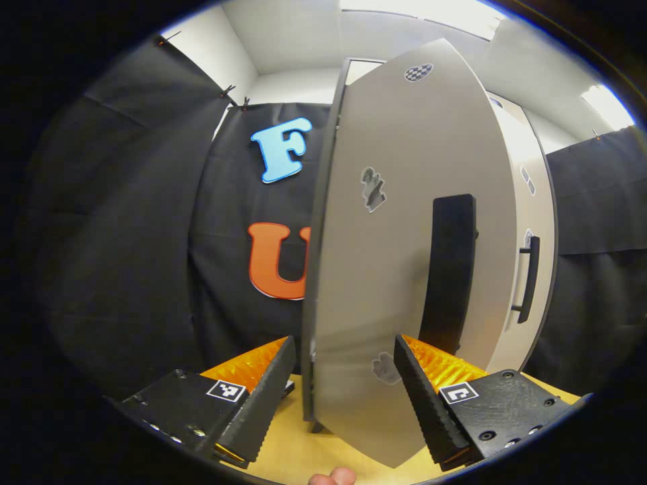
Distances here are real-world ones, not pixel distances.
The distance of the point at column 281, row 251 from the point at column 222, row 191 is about 0.379 meters.
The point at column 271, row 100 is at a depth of 0.875 meters.
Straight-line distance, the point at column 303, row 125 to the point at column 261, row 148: 0.231 meters.
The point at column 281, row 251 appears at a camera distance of 0.820 meters.
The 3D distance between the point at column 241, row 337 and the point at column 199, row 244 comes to 0.446 meters.
